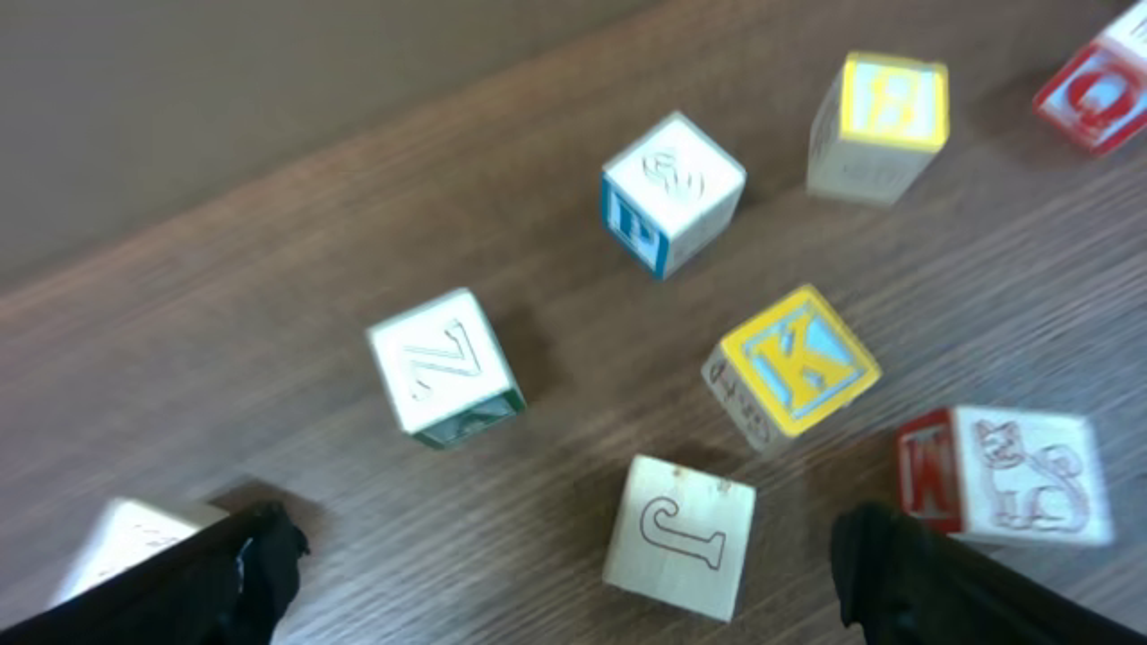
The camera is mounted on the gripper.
Operator: If you trim the photo inward from its right edge, which gets cut off first, the white cube at pixel (674, 178) or the red-edged cube at pixel (1094, 99)?
Robot: The red-edged cube
Operator: Taking min over x of the image's centre point and the yellow cube at pixel (791, 368), which would be picked, the centre or the object?
Robot: The centre
Operator: If a divider were set up midway between the yellow cube at pixel (791, 368) and the red-edged cube at pixel (1094, 99), which compartment would the yellow cube at pixel (791, 368) end up in, from the camera's view: right or left?
Robot: Left
